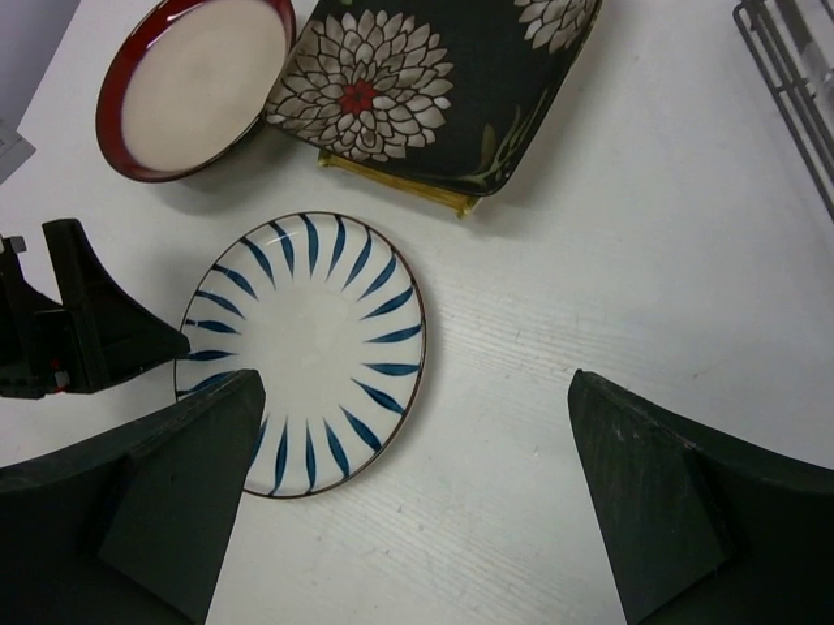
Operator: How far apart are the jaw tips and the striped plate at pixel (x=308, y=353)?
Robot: ~0.230m
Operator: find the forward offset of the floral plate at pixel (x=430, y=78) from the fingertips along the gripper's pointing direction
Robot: ~0.263m
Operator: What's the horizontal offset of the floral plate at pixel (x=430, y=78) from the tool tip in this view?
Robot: right 0.010m
